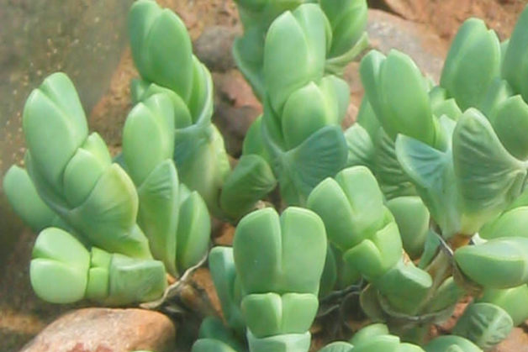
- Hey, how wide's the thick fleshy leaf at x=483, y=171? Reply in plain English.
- 0.013 meters, roughly.
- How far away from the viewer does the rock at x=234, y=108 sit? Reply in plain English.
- Its depth is about 0.431 meters.
